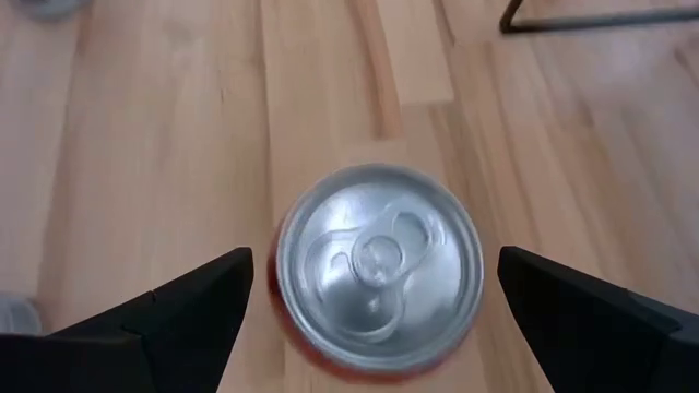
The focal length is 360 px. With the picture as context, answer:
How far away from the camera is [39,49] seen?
261 millimetres

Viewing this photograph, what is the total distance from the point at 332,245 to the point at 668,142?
287 mm

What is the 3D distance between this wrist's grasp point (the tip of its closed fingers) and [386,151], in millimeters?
141

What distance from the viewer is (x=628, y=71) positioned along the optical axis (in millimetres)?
271

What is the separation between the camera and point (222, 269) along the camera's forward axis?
3.40 inches

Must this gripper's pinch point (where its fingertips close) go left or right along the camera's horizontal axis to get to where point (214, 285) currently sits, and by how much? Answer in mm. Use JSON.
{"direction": "left", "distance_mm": 41}

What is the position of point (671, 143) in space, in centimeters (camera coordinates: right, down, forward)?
(23.1, -4.0, 25.1)

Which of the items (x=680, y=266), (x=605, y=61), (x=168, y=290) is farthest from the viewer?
(x=605, y=61)

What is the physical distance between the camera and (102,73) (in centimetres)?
25.5

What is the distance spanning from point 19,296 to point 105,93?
14.0 cm

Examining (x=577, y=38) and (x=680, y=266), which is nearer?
(x=680, y=266)

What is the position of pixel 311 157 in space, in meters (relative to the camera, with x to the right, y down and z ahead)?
(-0.023, -0.028, 0.237)

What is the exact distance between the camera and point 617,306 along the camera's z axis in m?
0.067

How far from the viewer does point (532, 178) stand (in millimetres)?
237

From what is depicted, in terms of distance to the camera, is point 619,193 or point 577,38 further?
point 577,38

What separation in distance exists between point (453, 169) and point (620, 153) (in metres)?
0.122

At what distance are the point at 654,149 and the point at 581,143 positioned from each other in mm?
53

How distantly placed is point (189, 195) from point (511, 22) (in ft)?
0.907

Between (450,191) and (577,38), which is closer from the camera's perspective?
(450,191)

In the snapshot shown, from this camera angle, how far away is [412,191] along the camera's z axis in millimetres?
98

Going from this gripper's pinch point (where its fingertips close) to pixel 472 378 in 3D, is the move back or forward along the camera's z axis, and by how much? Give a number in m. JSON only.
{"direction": "forward", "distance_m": 0.086}

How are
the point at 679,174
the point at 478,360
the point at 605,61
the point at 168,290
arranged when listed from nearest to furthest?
1. the point at 168,290
2. the point at 478,360
3. the point at 679,174
4. the point at 605,61

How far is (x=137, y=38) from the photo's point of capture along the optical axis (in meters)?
0.266

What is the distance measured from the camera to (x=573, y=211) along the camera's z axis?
0.230 meters

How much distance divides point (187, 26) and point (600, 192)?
322mm

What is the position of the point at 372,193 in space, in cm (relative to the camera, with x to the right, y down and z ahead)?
(0.7, -0.2, 9.8)

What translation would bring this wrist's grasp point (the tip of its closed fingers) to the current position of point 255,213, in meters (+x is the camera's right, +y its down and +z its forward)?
(-0.068, -0.010, 0.114)
